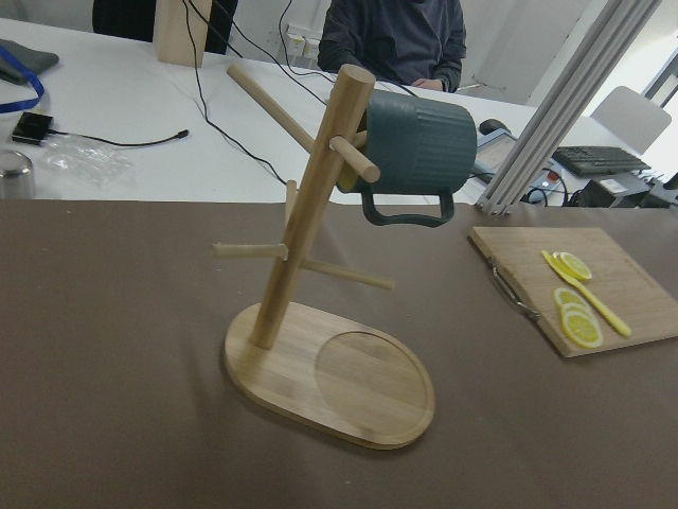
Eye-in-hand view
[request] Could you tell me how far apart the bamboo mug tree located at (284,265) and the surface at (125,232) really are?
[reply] Approximately 23.1 centimetres
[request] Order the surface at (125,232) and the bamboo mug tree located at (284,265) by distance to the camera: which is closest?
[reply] The bamboo mug tree located at (284,265)
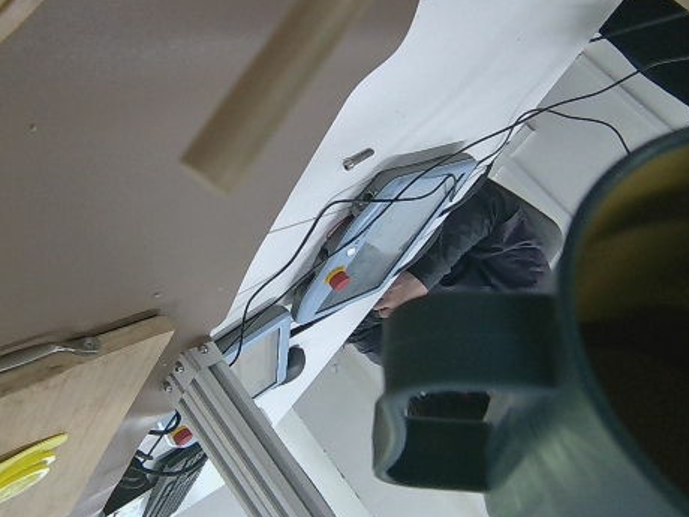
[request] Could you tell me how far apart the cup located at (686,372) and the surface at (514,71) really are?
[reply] Approximately 80.5 centimetres
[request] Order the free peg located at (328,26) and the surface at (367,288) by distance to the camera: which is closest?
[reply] The free peg located at (328,26)
